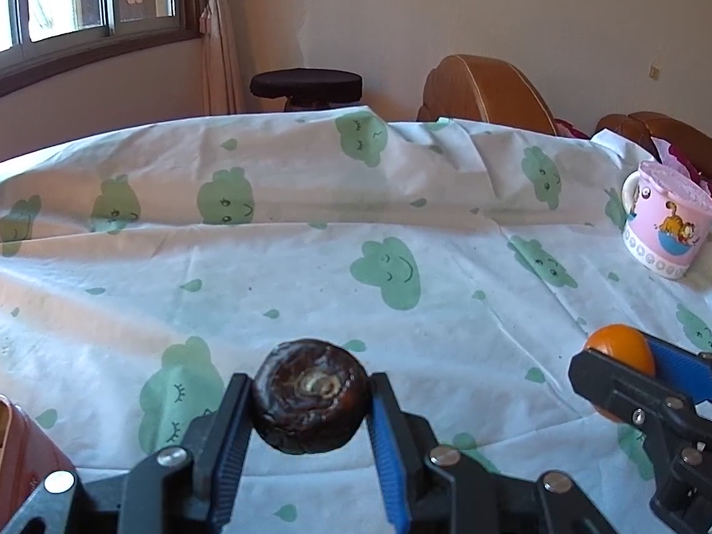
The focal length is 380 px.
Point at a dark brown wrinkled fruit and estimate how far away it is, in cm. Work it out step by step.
Pixel: (310, 402)
Endpoints: (251, 395), (370, 399)
Apparent span = √((370 - 251)² + (399 - 395)²) = 119 px
Real span ≈ 3.5 cm
Depth = focal length · real span / apparent span = 380 · 3.5 / 119 = 11.2 cm
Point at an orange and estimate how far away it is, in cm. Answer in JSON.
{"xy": [619, 345], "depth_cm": 10.8}
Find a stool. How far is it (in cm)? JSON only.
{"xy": [306, 84], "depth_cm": 172.2}
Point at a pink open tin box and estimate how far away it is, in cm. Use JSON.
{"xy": [19, 441], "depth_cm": 9.9}
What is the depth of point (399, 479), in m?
0.074
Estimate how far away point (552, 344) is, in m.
0.190
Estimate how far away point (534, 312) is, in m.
0.209
